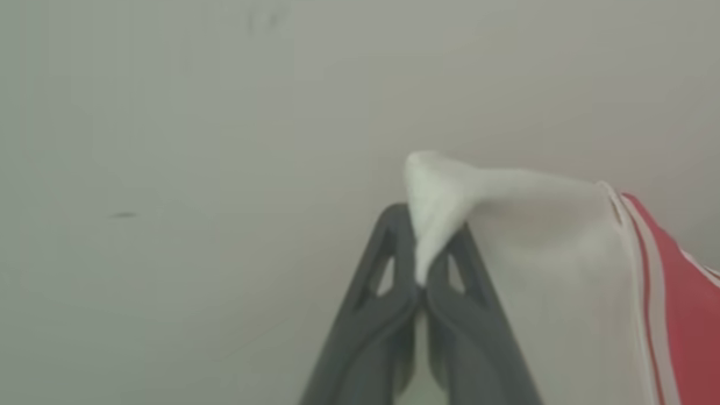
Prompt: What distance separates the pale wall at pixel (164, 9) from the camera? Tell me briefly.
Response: The depth is 31.3 centimeters.

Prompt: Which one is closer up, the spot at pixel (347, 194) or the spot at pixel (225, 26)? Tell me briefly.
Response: Going with the spot at pixel (225, 26).

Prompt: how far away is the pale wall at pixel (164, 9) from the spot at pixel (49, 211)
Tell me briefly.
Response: Just about 13.6 centimeters.

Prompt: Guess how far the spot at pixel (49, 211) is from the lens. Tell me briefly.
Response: About 35.2 centimeters from the camera.

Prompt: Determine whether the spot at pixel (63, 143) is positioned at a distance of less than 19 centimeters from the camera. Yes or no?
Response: no

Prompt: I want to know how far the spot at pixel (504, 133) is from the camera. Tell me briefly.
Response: I'd estimate 36.3 centimeters.

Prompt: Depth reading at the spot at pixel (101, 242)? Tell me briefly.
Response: It's about 36.3 centimeters away.

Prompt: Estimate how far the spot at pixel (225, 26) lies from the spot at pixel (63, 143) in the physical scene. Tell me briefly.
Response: approx 11.2 centimeters

